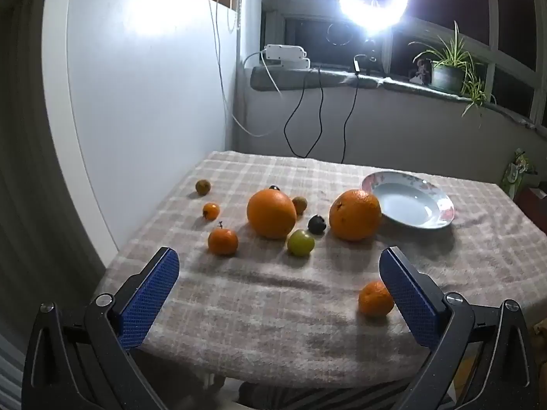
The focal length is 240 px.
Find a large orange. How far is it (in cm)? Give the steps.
Location: (354, 213)
Edge pixels: (355, 189), (355, 241)
Span in the image = 241 - 189 = 52 px
True span ≈ 6.9 cm
Depth = focal length × true span / span in the image = 240 × 6.9 / 52 = 31.8 cm
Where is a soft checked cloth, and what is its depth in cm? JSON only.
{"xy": [264, 314], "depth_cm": 21.3}
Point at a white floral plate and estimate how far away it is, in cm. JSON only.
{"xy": [408, 199], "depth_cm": 40.3}
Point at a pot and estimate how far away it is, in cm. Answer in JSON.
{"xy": [447, 80], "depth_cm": 67.1}
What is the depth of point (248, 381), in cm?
15.5
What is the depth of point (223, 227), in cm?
33.2
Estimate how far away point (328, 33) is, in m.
1.298
